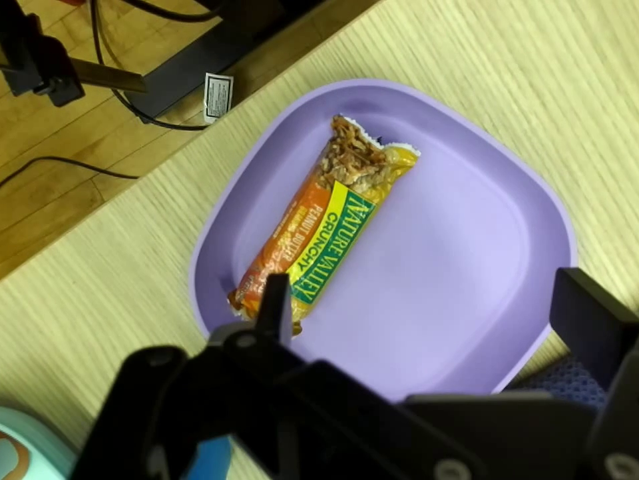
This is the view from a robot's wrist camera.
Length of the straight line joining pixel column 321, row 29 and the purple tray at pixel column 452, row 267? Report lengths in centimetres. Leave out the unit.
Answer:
78.7
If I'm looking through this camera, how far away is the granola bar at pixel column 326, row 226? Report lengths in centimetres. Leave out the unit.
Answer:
25.9
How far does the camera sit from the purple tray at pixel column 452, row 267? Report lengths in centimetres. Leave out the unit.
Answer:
28.2
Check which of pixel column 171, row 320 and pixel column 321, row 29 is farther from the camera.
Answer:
pixel column 321, row 29
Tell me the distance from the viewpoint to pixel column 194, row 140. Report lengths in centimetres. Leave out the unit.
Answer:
28.1
